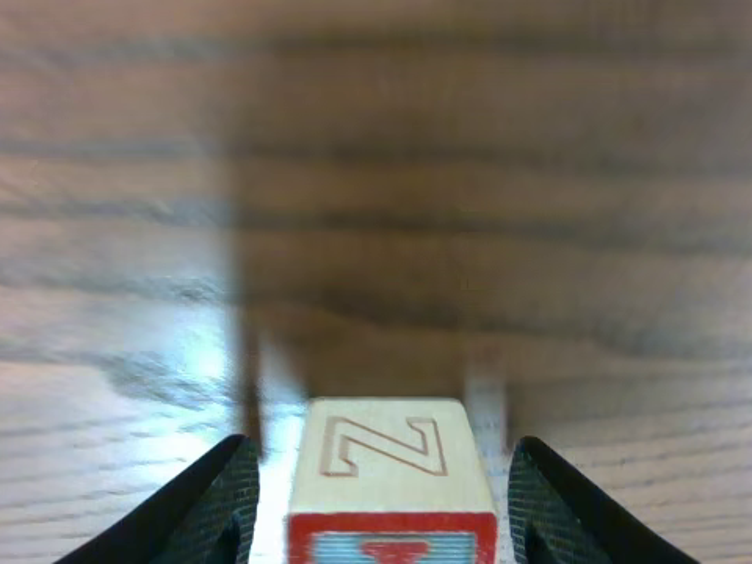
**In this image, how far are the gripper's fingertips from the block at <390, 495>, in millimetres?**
25

